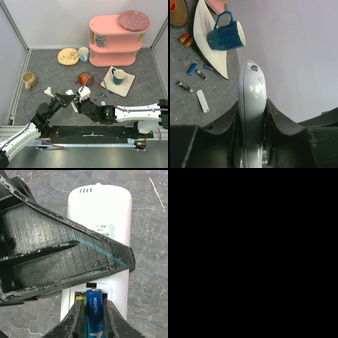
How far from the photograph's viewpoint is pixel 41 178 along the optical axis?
0.458m

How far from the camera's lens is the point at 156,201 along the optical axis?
0.380 metres

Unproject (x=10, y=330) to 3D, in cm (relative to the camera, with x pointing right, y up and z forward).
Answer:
(-10.9, -11.3, 35.0)

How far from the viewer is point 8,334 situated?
1.145 ft

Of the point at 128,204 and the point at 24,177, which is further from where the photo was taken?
the point at 24,177

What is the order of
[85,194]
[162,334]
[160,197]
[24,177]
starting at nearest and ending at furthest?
[85,194], [162,334], [160,197], [24,177]

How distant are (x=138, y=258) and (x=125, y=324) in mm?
254

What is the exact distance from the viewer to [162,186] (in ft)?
1.273

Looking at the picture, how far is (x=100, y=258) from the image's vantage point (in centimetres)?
14.5

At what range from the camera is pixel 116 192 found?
16.2 centimetres

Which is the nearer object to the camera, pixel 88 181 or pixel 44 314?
pixel 44 314

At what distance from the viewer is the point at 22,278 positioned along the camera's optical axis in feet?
0.501

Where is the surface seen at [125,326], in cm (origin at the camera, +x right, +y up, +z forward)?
(1.8, -3.1, 10.0)

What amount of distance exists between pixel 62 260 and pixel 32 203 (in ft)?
0.126

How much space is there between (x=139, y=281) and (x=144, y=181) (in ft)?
0.566

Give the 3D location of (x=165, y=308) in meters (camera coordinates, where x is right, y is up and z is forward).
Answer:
(0.109, -0.072, 0.309)

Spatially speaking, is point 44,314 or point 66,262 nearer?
point 66,262

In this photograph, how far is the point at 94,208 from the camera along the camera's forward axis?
0.159m

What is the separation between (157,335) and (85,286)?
19.1 centimetres

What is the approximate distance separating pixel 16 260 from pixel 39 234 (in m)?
0.022

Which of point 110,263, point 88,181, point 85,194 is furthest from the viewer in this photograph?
point 88,181

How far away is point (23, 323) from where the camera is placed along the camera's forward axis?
35.0 centimetres
